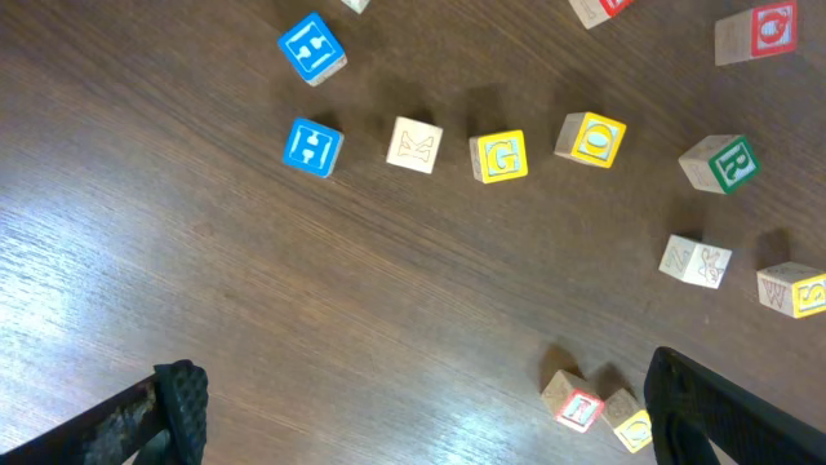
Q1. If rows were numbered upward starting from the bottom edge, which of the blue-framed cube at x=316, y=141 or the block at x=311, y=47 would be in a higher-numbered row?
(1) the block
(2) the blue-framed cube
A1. 1

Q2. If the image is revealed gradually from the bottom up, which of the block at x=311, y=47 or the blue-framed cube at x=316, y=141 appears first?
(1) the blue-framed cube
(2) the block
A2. 1

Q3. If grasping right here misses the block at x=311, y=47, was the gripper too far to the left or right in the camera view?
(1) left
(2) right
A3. 2

